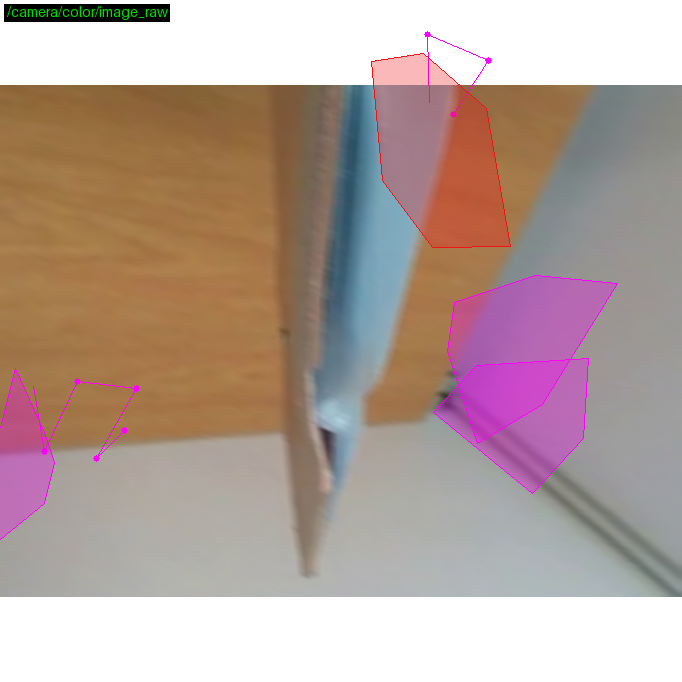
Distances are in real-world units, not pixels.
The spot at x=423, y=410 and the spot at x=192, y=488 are 36.3 cm apart.
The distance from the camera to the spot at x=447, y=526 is 76.8 cm.
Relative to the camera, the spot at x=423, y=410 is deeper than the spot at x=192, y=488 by 28.6 cm.
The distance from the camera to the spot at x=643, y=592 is 80.0 cm.
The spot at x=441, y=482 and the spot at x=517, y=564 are 12.4 cm apart.
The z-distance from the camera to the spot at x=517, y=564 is 75.5 cm.
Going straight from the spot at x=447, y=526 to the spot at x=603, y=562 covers 18.7 cm.
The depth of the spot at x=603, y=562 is 82.9 cm.
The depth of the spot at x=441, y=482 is 84.5 cm.
